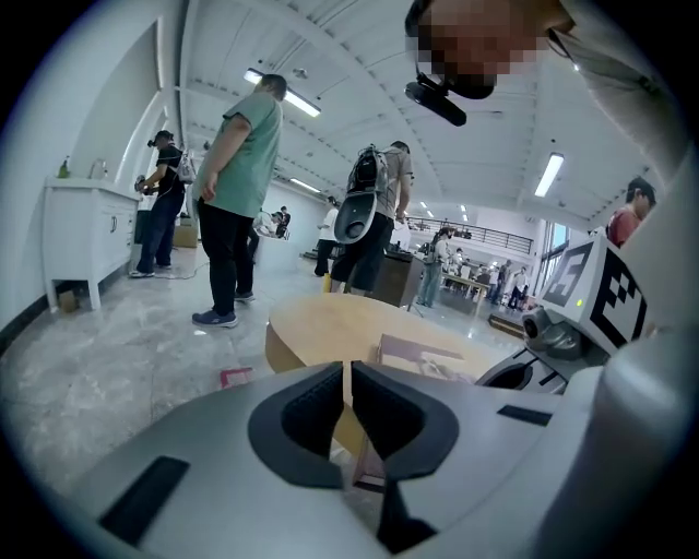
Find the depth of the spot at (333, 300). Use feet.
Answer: Roughly 1.7 ft
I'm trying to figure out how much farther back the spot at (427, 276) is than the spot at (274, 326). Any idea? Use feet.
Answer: Roughly 9.0 ft
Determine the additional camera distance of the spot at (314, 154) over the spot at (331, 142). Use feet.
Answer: Roughly 1.8 ft
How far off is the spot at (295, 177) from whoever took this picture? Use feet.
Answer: Roughly 15.3 ft
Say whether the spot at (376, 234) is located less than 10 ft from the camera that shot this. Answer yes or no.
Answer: Yes
